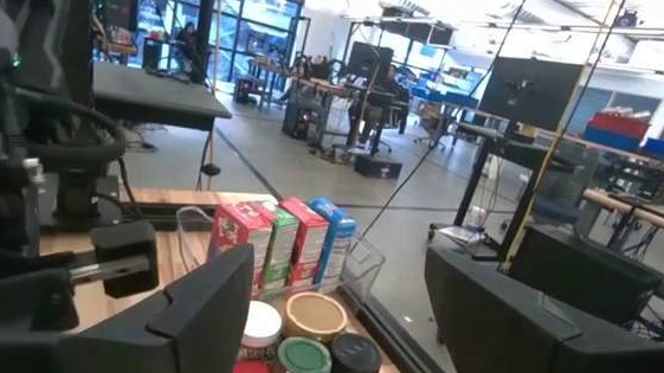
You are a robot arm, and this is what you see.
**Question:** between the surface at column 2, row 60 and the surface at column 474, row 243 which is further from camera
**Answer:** the surface at column 474, row 243

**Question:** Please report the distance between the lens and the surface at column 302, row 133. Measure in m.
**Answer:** approximately 5.19m

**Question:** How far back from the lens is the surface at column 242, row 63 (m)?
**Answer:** approximately 5.21m

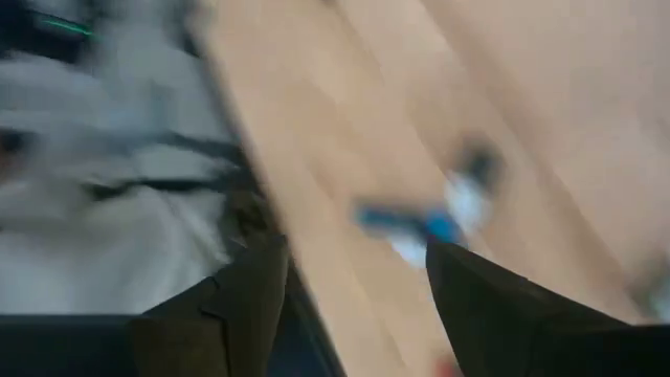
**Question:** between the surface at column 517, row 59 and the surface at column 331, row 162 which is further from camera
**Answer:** the surface at column 331, row 162

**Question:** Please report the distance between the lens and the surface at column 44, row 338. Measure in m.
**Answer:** approximately 0.03m

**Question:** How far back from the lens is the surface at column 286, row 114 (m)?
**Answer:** approximately 0.31m

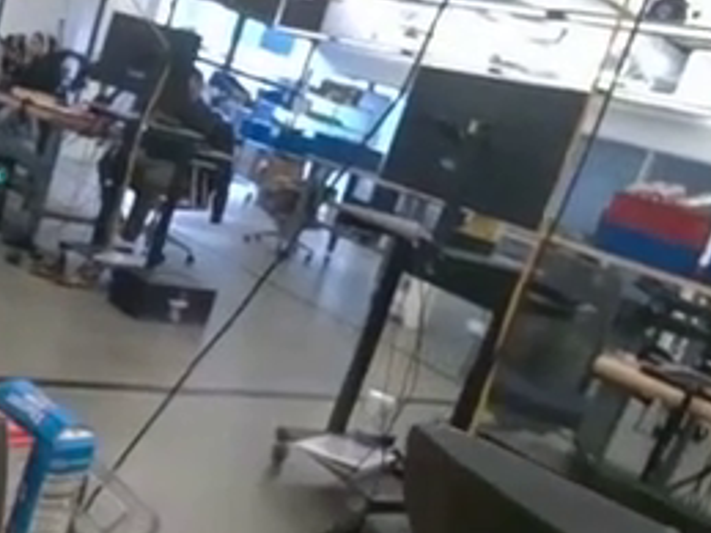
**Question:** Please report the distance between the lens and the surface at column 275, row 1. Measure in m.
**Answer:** approximately 5.03m

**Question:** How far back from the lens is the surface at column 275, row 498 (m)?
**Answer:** approximately 2.95m

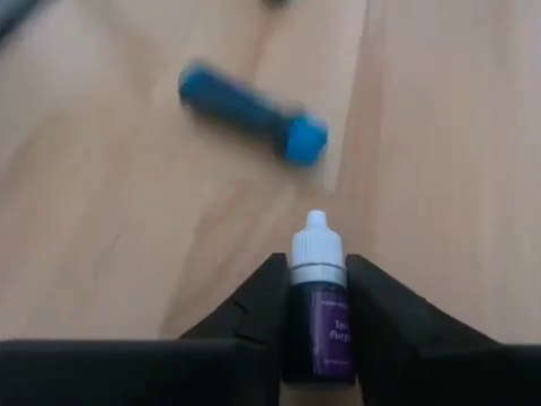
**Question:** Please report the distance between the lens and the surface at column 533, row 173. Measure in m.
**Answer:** approximately 0.13m

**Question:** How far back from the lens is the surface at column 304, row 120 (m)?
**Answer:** approximately 0.13m

